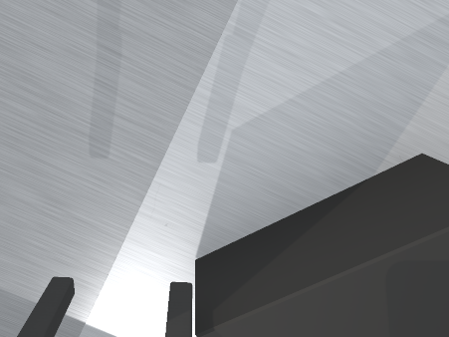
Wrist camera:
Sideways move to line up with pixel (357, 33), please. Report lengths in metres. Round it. Maybe 0.09 metres to the right.
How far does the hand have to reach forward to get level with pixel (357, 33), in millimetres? About 35 millimetres along the axis.
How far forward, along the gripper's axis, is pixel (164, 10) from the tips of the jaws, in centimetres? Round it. 4 centimetres from the fingertips.
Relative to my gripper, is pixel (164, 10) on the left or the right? Should be right.
